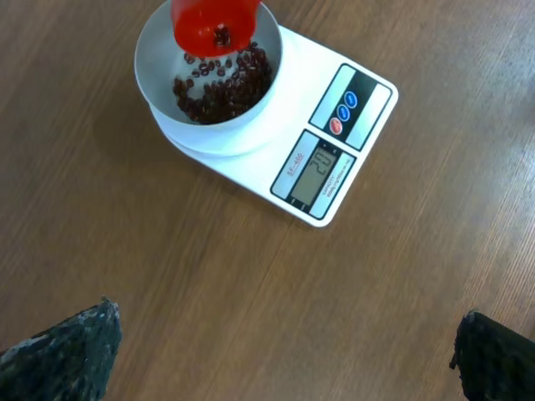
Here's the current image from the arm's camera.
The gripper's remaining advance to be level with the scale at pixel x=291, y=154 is 0.25 metres.
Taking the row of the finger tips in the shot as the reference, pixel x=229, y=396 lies below it.
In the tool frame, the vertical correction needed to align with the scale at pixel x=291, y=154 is 0.04 metres down.
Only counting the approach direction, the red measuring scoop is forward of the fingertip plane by 0.20 metres.
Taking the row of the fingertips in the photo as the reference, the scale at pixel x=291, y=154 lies above it.
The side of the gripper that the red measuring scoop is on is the left.
